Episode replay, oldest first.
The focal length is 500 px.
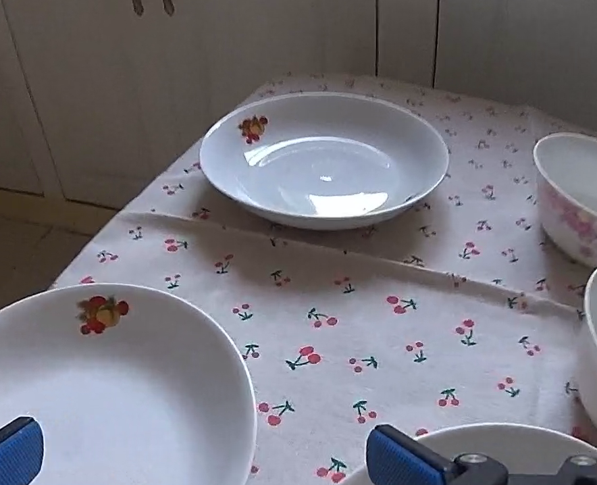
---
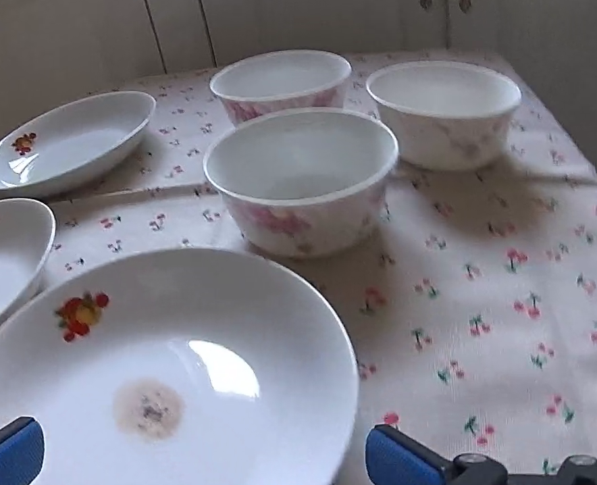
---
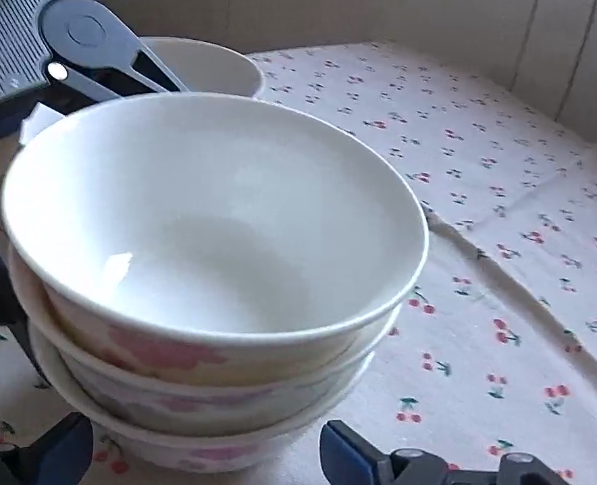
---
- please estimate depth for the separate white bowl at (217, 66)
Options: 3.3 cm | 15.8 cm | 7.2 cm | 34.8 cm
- 34.8 cm
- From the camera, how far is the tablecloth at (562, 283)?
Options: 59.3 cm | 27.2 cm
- 27.2 cm
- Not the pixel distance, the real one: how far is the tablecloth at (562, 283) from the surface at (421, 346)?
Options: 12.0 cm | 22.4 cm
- 12.0 cm
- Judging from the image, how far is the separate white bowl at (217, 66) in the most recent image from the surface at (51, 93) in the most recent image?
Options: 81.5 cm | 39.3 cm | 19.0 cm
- 19.0 cm
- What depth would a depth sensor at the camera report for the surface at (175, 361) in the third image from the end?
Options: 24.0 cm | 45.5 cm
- 24.0 cm
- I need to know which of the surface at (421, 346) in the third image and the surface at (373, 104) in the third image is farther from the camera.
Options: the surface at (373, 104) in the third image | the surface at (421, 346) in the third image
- the surface at (373, 104) in the third image
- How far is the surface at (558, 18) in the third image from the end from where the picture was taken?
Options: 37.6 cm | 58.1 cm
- 58.1 cm
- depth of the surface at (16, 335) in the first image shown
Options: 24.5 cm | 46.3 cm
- 24.5 cm
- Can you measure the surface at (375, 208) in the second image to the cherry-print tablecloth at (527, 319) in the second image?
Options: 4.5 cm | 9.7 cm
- 9.7 cm
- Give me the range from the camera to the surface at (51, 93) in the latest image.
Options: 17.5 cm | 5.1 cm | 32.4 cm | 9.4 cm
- 17.5 cm
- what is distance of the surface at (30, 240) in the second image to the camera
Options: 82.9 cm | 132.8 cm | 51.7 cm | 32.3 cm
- 32.3 cm
